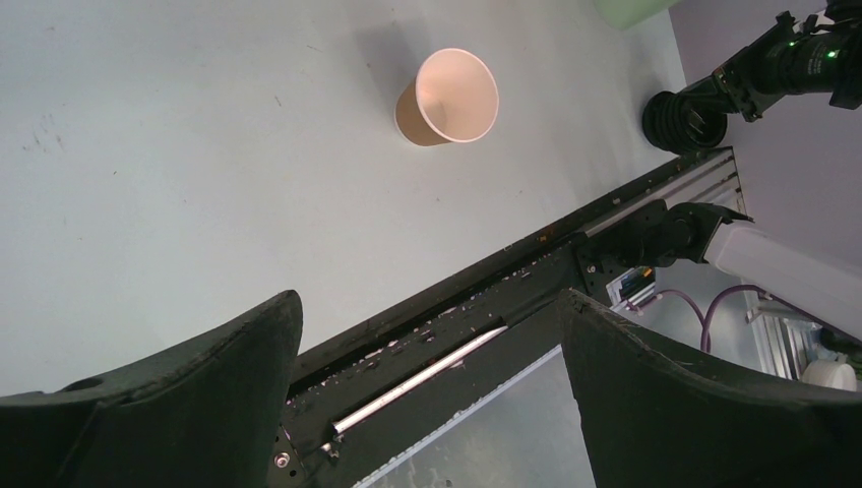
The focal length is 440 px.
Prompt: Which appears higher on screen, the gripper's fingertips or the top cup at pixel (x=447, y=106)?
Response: the top cup at pixel (x=447, y=106)

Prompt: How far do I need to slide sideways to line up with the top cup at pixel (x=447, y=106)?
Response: right by 1.9 cm

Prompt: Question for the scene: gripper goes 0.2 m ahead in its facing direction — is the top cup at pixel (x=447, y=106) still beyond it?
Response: yes

